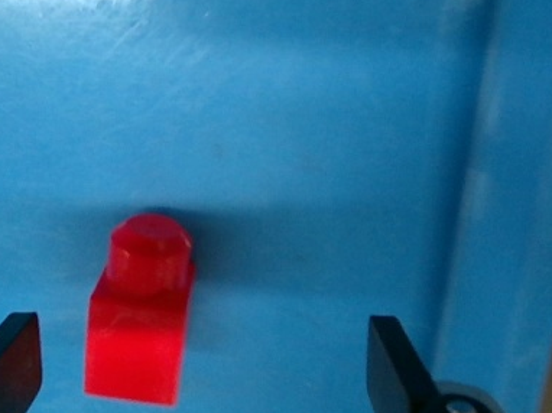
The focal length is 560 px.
Operator: Would a person carrying the blue tray at x=309, y=22 over to the red block at x=139, y=301 have to move it toward the right or the left side of the photo?
A. left
B. right
Robot: A
Operator: Would you say the red block at x=139, y=301 is narrower than 50 mm?
A. Yes
B. No
Robot: A
Operator: To reach the red block at x=139, y=301 in this image, which way should the blue tray at x=309, y=22 go vertically?
A. down
B. up
Robot: A
